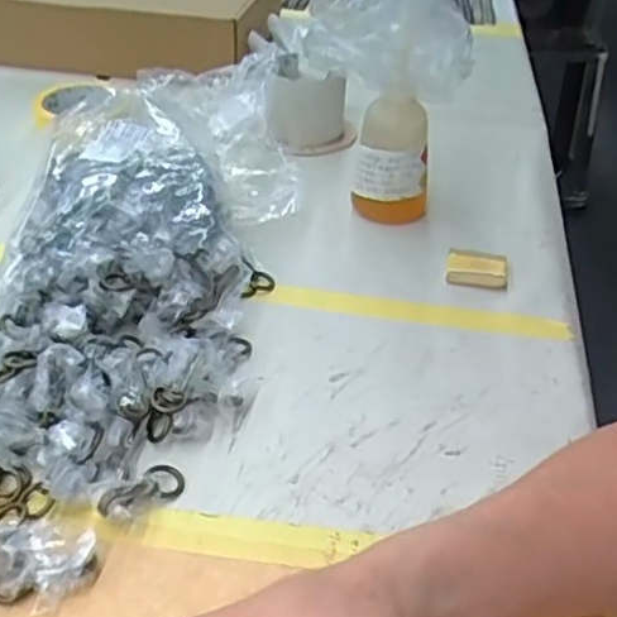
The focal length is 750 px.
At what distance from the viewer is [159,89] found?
80.3 centimetres

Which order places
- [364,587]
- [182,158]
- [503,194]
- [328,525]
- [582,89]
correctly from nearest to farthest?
1. [364,587]
2. [328,525]
3. [182,158]
4. [503,194]
5. [582,89]

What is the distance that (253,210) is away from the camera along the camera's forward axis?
0.634 metres

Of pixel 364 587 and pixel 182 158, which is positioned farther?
pixel 182 158

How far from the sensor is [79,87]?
0.796 meters

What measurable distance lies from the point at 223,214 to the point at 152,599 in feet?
0.954

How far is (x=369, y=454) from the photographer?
44.3cm

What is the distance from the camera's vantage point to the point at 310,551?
15.37 inches

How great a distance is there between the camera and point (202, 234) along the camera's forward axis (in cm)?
51.6

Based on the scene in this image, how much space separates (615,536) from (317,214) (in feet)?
1.242

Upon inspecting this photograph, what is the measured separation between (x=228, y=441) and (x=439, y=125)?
489 mm

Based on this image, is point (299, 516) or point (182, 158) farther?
point (182, 158)

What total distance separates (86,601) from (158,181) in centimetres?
30.7

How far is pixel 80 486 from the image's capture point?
0.400 meters

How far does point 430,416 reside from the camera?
469mm

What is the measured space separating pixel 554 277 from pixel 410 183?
0.140 metres

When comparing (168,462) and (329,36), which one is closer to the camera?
(168,462)

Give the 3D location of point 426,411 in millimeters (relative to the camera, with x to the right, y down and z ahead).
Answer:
(74, 65, 472)

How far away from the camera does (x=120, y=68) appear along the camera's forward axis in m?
0.871

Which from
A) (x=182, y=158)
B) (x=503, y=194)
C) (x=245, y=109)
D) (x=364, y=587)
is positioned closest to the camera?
(x=364, y=587)

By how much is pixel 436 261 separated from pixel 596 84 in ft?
7.160

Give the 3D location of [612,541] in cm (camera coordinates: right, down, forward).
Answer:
(13.4, 10.3, 33.2)

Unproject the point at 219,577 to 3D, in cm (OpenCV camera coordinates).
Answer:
(-4.5, 13.5, 37.9)
